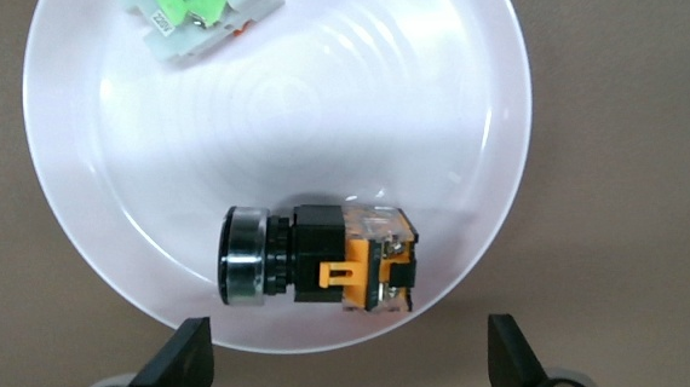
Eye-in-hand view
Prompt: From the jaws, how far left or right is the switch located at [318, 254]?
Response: left: 1.0 cm

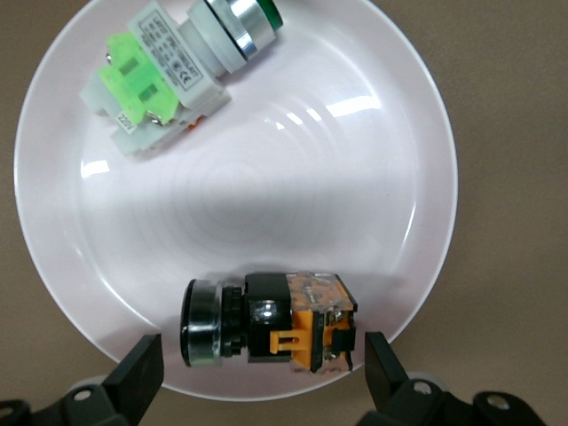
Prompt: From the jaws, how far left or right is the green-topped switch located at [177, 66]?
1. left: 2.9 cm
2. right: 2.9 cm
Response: 1. left: 2.9 cm

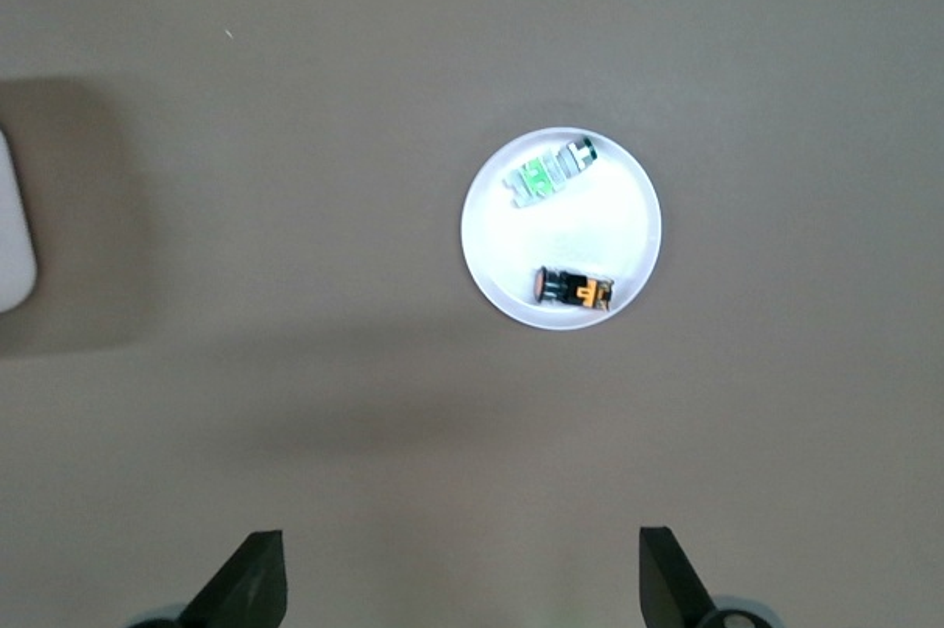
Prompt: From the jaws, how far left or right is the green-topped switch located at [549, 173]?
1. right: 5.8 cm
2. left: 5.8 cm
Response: 1. right: 5.8 cm

